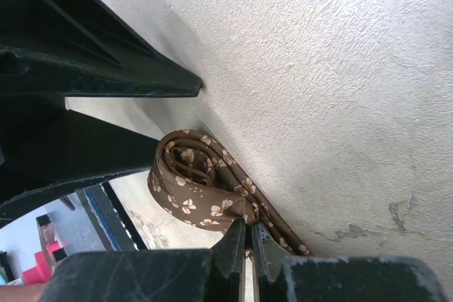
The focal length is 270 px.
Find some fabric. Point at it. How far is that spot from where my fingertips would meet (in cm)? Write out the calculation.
Where the fingertips would meet: at (249, 222), depth ≈ 14.6 cm
Fabric: at (203, 189), depth ≈ 13.8 cm
Forward = object depth − fingertip depth = 13.8 − 14.6 = -0.8 cm
Right of the fingertips ≈ -2.3 cm
Down from the fingertips ≈ -1.9 cm
Straight-line distance = √(forward² + right² + down²) = √((-0.8)² + (-2.3)² + (-1.9)²) = 3.1 cm
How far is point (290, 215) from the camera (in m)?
0.137
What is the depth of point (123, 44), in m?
0.138
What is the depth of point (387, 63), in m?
0.088
